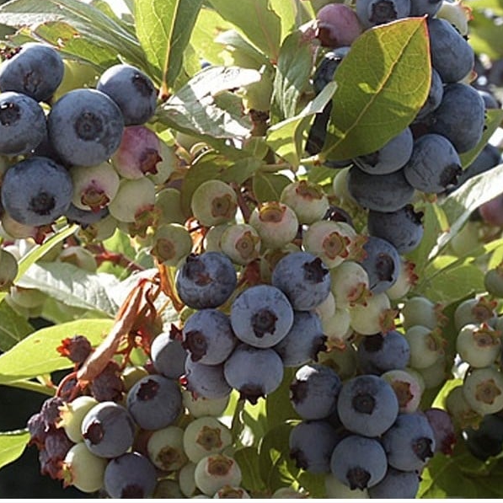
What does the yellow-green leaf seen at <378, 88> measure across? -> The yellow-green leaf seen at <378, 88> is approximately 2cm in width.
How far from the camera would you say the blueberry seen at <85, 127> is? -> The distance between the lens and the blueberry seen at <85, 127> is 32cm.
